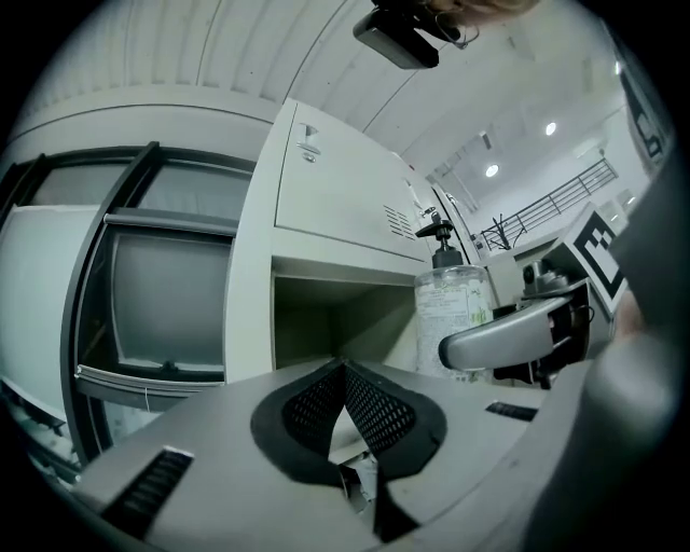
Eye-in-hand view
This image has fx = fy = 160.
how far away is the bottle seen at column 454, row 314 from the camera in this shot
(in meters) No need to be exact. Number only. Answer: 0.11
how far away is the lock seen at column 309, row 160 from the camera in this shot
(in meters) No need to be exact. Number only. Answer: 0.20
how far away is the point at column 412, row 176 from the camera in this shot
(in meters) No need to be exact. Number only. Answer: 0.47
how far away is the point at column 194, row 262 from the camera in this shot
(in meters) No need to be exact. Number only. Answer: 0.66
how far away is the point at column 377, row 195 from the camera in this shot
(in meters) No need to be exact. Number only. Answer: 0.27
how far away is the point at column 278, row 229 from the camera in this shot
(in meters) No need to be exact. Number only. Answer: 0.14
